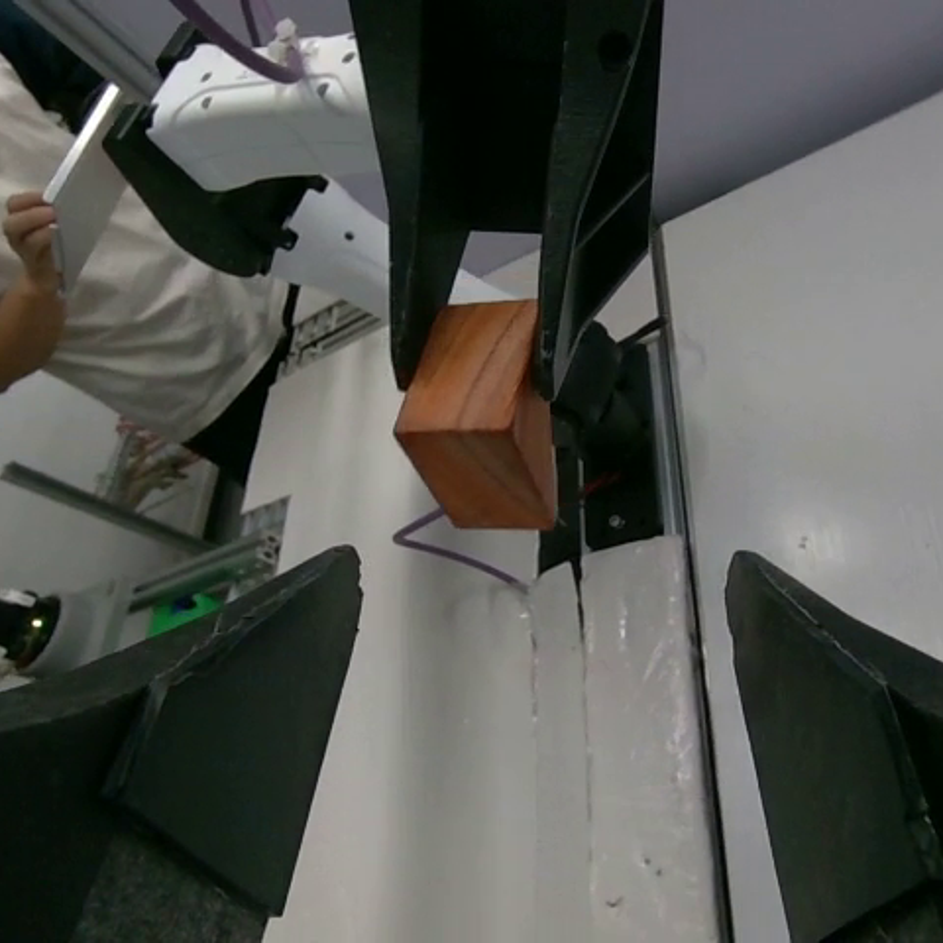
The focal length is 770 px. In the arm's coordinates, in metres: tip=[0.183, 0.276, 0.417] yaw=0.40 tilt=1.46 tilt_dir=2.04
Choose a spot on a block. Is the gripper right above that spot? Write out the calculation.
Block: pixel (472, 431)
Spot straight below the gripper: (931, 823)
Error right in the picture ≈ -0.016 m
Error up in the picture ≈ 0.034 m
Picture right, in the arm's axes = (cos(yaw), sin(yaw)) = (cos(0.40), sin(0.40)) = (0.921, 0.389)
Picture up, in the arm's axes = (-sin(yaw), cos(yaw)) = (-0.389, 0.921)
Move = error right × picture right + error up × picture up = -0.016 × (0.921, 0.389) + 0.034 × (-0.389, 0.921) = (-0.028, 0.025) m
New position = tip + move = (0.183, 0.276) + (-0.028, 0.025) = (0.155, 0.301) m
Length of the move = √((-0.028)² + 0.025²) = 0.038 m
Lined up (within 0.02 m)? 0.038 ≥ 0.02, so no
